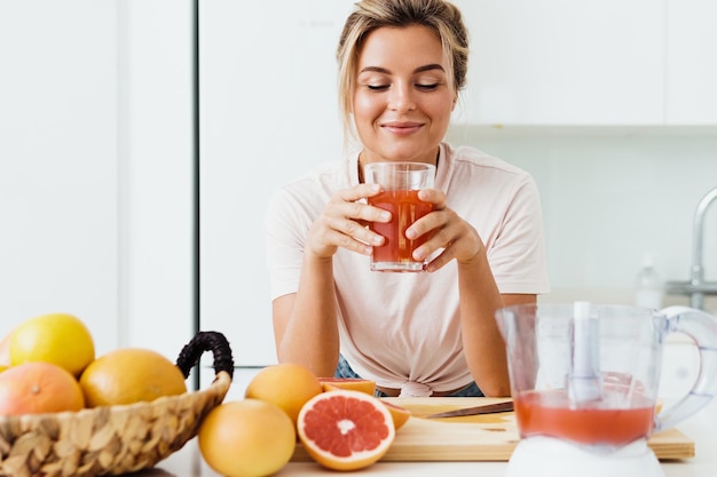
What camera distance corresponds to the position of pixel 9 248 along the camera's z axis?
2457mm

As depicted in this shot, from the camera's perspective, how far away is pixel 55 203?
8.29 ft

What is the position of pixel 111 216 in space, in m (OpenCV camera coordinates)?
(-0.69, -0.06, 2.51)

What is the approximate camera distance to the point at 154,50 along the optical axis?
8.20 ft

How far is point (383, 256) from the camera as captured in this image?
1326 millimetres

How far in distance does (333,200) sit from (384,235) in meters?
0.09

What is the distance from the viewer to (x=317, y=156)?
8.15ft

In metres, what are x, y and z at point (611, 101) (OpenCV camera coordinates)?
(0.74, -0.40, 2.64)

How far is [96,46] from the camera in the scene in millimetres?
2525

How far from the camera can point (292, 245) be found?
5.85 ft

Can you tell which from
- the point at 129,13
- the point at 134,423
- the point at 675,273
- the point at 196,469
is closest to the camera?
the point at 134,423

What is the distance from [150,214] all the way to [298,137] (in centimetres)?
46

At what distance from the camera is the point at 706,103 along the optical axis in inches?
104

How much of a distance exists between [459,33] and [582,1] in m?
1.00

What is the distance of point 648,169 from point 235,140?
1.43m

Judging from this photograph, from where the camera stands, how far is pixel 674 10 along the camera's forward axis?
8.59 feet

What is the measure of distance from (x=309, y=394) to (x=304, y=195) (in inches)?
35.2

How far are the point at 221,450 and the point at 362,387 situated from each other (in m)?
0.30

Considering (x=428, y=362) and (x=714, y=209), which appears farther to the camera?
(x=714, y=209)

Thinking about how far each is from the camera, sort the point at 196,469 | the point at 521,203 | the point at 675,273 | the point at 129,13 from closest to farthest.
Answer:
the point at 196,469
the point at 521,203
the point at 129,13
the point at 675,273

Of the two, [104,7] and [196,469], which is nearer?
[196,469]

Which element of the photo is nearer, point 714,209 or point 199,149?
point 199,149

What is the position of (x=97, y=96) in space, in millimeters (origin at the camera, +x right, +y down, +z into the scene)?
(-731, -398, 2535)
